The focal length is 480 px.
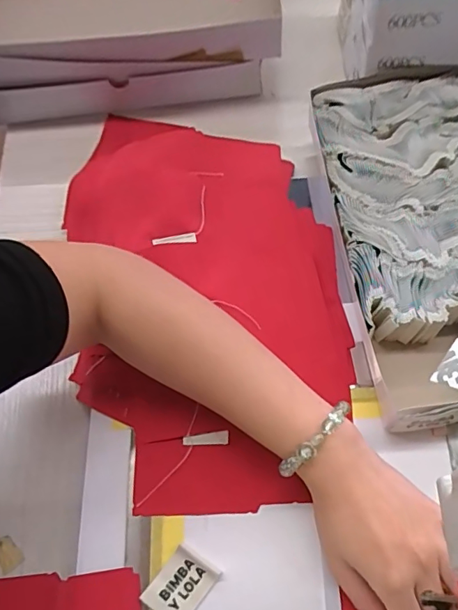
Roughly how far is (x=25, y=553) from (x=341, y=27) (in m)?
0.605

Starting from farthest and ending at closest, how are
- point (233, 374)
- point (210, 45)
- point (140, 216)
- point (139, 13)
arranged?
1. point (139, 13)
2. point (210, 45)
3. point (140, 216)
4. point (233, 374)

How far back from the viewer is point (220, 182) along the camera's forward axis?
46.2 centimetres

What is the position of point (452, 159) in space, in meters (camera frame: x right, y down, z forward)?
(0.189, -0.116, 0.424)

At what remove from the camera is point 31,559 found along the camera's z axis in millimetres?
337

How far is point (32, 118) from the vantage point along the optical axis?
1.775ft

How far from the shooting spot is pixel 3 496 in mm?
362

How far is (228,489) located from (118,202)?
26.0 cm

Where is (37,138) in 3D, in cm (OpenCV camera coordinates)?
(-19.1, -15.7, 53.7)

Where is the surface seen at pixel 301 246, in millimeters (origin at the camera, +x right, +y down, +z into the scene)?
(65, -45, 437)

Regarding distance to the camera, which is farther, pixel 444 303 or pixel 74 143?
pixel 74 143

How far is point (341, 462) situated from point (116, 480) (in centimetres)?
17.1

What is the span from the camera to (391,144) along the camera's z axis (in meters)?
0.438

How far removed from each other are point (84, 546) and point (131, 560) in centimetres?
3.8

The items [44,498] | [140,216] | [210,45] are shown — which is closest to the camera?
[44,498]

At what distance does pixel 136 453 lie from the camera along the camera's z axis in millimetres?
350

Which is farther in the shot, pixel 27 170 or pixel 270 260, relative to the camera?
pixel 27 170

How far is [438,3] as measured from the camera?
427mm

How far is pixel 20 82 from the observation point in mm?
509

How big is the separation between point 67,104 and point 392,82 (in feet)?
1.027

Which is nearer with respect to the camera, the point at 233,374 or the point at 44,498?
the point at 233,374

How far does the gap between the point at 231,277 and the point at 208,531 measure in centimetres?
20.0

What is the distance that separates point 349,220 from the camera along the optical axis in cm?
40.0
